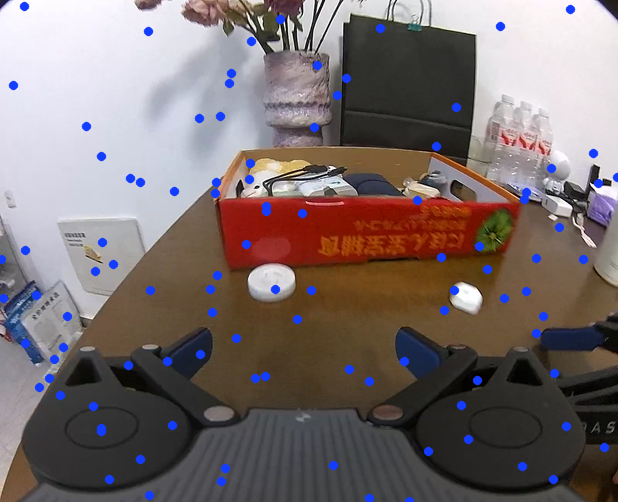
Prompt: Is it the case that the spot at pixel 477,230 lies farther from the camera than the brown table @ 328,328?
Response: Yep.

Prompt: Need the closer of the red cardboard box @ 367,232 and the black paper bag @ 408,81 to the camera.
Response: Measured from the camera, the closer of the red cardboard box @ 367,232 and the black paper bag @ 408,81 is the red cardboard box.

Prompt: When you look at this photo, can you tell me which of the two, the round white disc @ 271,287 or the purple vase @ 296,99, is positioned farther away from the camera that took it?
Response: Seen from the camera, of the round white disc @ 271,287 and the purple vase @ 296,99 the further one is the purple vase.

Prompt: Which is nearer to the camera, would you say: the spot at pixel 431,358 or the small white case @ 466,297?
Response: The nearer to the camera, of the spot at pixel 431,358 and the small white case @ 466,297, is the spot at pixel 431,358.

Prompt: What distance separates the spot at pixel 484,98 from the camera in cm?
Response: The camera is separated from the spot at pixel 484,98 by 50.4 cm.

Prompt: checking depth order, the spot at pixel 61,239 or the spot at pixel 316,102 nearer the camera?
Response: Of the spot at pixel 61,239 and the spot at pixel 316,102, the lower depth value goes to the spot at pixel 316,102.

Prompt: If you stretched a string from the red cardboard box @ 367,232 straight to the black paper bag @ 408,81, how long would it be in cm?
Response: Measured in 3D, the distance from the red cardboard box @ 367,232 to the black paper bag @ 408,81 is 37.4 cm.

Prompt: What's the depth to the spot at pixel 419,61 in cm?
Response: The camera sees the spot at pixel 419,61 at a depth of 41.0 cm.

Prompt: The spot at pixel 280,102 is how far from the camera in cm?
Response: The distance from the camera to the spot at pixel 280,102 comes out to 46.1 cm.

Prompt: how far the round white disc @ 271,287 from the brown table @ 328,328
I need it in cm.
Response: The actual distance between the round white disc @ 271,287 and the brown table @ 328,328 is close to 5.9 cm.

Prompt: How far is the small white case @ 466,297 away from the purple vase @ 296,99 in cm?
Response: The distance of the small white case @ 466,297 from the purple vase @ 296,99 is about 42.0 cm.

